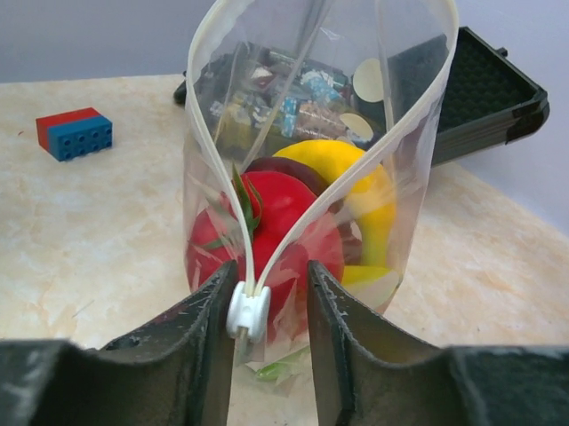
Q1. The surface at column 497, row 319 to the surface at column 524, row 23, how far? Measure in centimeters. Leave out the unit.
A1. 48.1

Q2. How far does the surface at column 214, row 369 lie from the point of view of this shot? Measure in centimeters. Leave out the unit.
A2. 9.3

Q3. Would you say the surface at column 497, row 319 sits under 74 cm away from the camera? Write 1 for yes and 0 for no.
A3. 1

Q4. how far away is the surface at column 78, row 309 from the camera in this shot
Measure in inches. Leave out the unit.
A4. 11.3

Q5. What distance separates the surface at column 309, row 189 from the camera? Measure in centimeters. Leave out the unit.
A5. 19.9

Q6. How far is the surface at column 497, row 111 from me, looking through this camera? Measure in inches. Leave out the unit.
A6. 17.6

